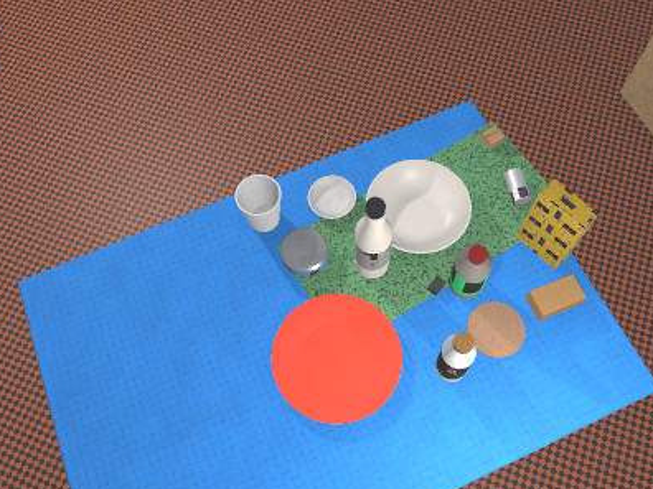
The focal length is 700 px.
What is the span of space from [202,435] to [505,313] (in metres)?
0.543

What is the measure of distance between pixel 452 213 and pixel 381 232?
0.759 feet

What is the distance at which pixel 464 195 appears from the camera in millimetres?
1249

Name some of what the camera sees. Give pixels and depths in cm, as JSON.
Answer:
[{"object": "bowl", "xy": [332, 196], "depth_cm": 129.5}, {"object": "bottle", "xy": [470, 270], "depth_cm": 111.8}, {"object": "box", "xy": [556, 223], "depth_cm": 111.8}, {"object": "coaster", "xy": [495, 330], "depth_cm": 118.7}]

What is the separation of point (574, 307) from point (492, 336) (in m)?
0.155

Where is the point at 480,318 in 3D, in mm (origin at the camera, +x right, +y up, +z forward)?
(262, -125, 1196)

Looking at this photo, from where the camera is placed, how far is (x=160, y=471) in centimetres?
112.0

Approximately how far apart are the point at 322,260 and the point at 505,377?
1.180 feet

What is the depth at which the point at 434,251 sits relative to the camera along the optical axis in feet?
3.940

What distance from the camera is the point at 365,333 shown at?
1.191 metres

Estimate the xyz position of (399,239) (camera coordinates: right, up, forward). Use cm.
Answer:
(13.2, 0.9, 124.9)

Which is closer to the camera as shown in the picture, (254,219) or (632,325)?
(254,219)

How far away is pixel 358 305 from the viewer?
1.200 meters

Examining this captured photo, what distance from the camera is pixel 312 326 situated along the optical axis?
3.927 feet

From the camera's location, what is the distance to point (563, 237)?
3.718 ft

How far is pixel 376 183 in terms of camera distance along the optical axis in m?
1.264
